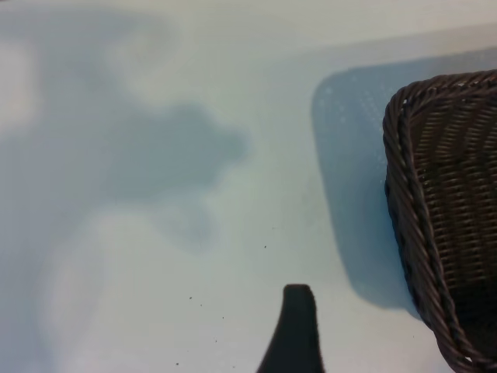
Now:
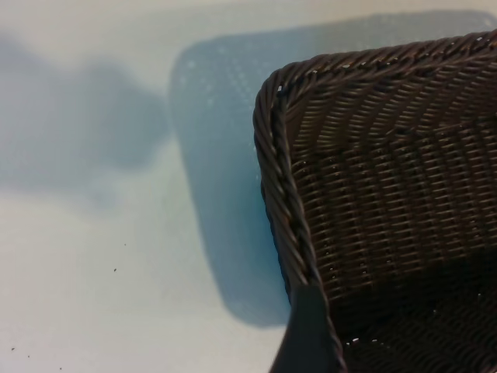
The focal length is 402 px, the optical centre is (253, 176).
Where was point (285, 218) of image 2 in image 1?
[408, 201]
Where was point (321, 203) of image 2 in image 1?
[439, 205]
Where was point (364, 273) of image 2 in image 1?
[478, 269]
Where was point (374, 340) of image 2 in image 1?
[489, 329]
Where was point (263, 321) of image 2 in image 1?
[384, 300]
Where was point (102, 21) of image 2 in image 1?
[265, 62]
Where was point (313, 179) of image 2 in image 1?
[431, 184]
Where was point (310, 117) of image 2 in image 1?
[429, 128]
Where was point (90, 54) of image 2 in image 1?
[256, 85]
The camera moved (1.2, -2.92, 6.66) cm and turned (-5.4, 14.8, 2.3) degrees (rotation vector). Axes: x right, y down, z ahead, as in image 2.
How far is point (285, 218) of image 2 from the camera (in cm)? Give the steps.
Same point in image 1: (408, 201)
Lens distortion: small
Without the rotation = (408, 201) rotated by (5.4, -14.8, -2.3) degrees = (297, 159)
Disparity in y = 159 - 218 = -59 px
Pixels from centre = 159 - 176 = -17 px
Depth = (focal length * move down - pixels from centre * move ahead) / disparity = (402 * (-2.92) - (-17) * 6.66) / (-59) = (-1173.84 - (-113.22)) / (-59) = -1060.62 / (-59) = 18.0 cm
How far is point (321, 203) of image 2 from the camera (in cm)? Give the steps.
Same point in image 1: (439, 205)
Lens distortion: small
Without the rotation = (439, 205) rotated by (5.4, -14.8, -2.3) degrees = (324, 161)
Disparity in y = 161 - 203 = -42 px
Pixels from centre = 161 - 176 = -15 px
Depth = (focal length * move down - pixels from centre * move ahead) / disparity = (402 * (-2.92) - (-15) * 6.66) / (-42) = (-1173.84 - (-99.9)) / (-42) = -1073.94 / (-42) = 25.6 cm
